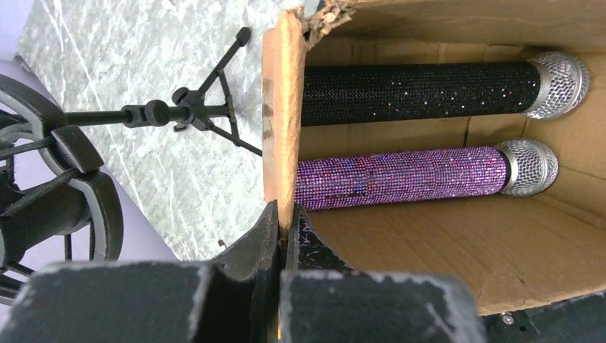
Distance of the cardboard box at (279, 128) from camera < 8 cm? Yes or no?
No
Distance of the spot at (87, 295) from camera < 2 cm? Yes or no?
No
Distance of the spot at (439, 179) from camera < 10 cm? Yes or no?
No
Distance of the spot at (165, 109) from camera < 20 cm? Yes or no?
No
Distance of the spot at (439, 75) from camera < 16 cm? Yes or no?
No
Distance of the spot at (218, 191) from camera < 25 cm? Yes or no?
No
